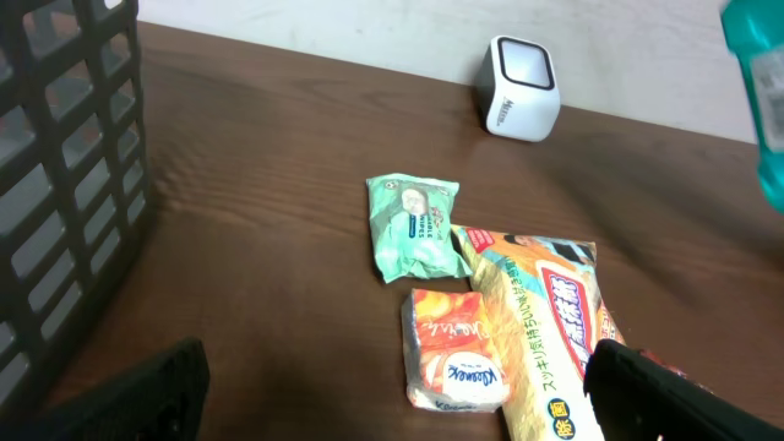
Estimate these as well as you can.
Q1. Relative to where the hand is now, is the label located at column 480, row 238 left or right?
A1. right

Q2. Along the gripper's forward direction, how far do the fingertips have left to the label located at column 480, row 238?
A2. 20.5 centimetres

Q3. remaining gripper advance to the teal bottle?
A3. 17.0 centimetres

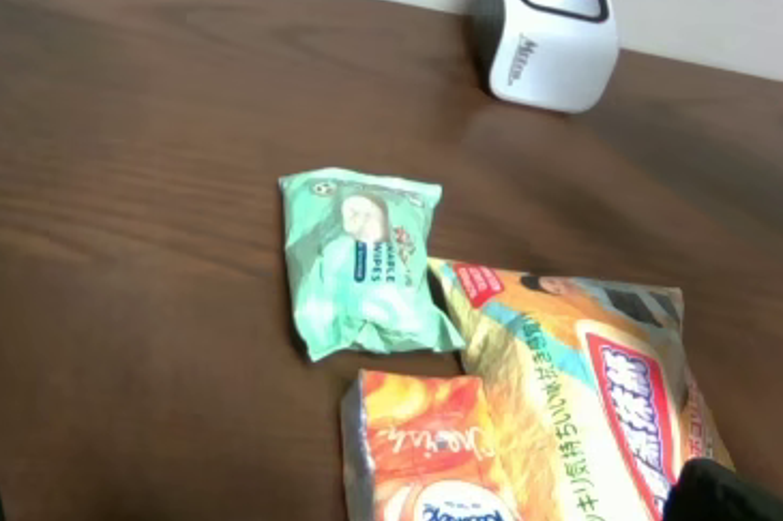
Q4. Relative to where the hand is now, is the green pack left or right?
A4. right

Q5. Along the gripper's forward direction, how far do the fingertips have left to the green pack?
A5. 22.1 centimetres

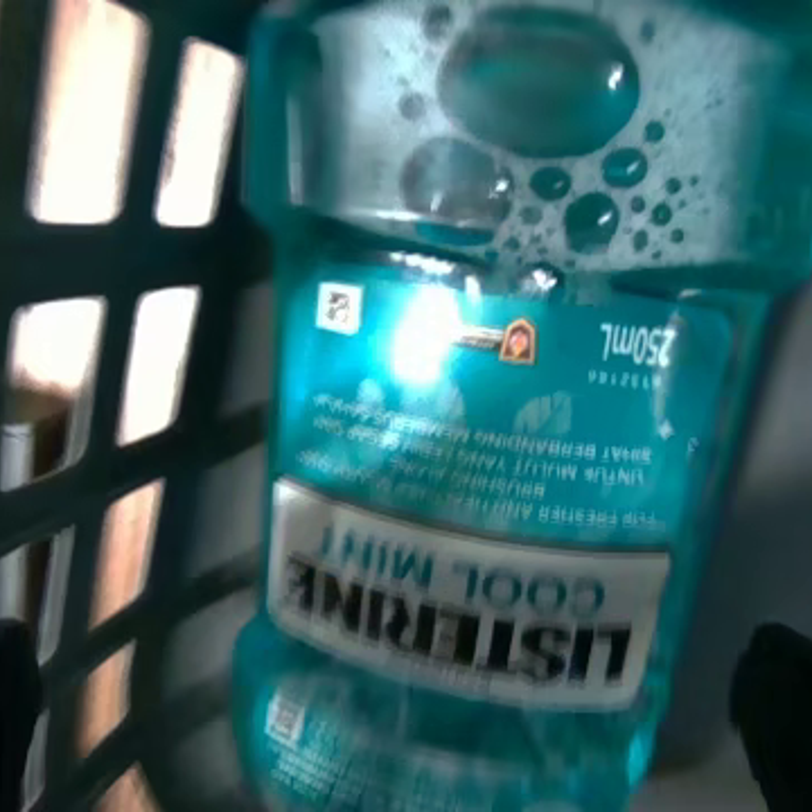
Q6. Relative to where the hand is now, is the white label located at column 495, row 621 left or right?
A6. right

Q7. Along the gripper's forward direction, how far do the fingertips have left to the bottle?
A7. 1.7 centimetres

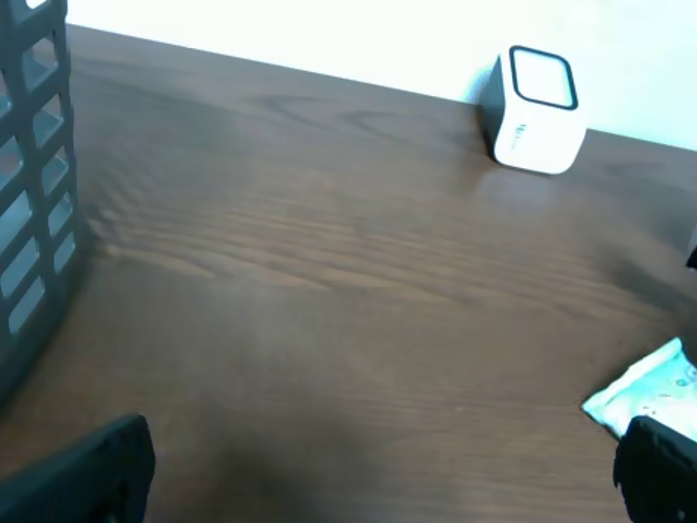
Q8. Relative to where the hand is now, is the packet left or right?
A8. right

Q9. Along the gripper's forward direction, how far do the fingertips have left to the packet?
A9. 16.9 centimetres

